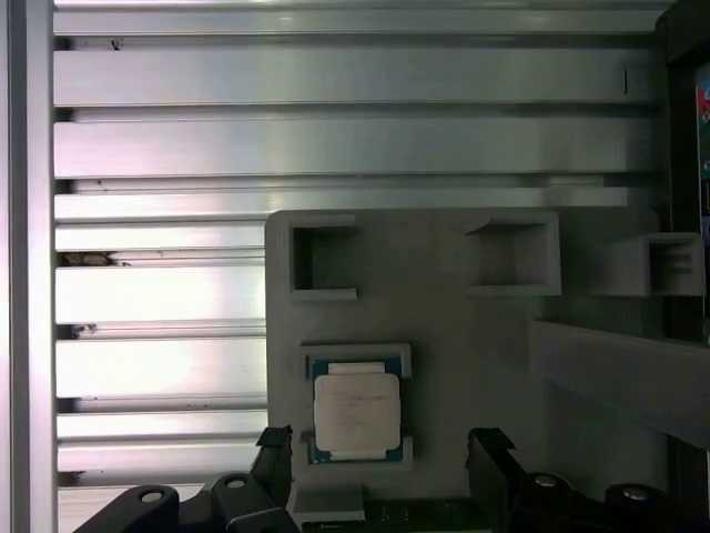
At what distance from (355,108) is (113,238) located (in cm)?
15.1

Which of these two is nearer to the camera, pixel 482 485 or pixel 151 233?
pixel 482 485

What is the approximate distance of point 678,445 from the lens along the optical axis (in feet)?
0.765

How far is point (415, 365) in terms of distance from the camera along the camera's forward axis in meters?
0.235

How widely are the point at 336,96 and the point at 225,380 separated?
0.167 m

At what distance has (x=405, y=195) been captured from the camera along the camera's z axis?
0.794 feet

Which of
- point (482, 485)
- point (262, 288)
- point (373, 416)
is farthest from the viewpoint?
point (262, 288)

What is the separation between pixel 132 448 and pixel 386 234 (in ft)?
0.592

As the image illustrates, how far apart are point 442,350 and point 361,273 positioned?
0.060 metres

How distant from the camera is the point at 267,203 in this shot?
0.241 metres

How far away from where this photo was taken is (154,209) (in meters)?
0.239

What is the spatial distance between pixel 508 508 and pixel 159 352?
0.197 metres

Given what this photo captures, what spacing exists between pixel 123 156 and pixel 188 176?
0.037 meters

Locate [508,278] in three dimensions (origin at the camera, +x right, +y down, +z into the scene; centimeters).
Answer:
(8.3, 0.3, 23.7)

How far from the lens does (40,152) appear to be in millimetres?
237

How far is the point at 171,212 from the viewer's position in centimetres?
23.9

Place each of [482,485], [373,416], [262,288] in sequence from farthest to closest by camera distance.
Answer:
[262,288], [373,416], [482,485]

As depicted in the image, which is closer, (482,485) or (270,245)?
(482,485)

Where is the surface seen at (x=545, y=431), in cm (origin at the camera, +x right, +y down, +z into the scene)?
(10.3, 8.6, 23.6)

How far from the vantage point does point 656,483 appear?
0.237 meters

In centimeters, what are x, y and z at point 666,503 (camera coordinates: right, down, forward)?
(6.6, 4.9, 9.2)

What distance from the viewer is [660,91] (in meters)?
0.240
